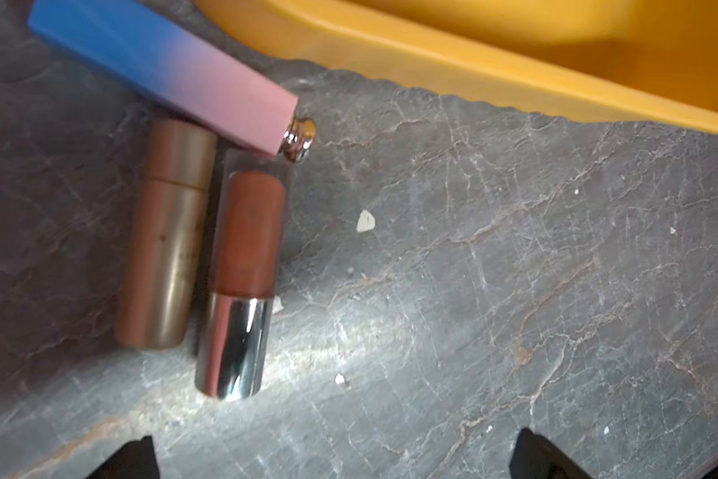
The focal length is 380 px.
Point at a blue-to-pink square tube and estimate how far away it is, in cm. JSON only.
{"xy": [163, 59], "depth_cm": 10.7}
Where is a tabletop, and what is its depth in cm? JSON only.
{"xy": [502, 286], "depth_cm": 19.4}
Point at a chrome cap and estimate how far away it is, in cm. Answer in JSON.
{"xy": [237, 348], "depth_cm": 12.4}
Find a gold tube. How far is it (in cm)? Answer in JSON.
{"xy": [166, 237], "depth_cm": 11.4}
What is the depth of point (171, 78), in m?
0.11
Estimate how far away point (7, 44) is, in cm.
10.9
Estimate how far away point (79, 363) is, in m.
0.13
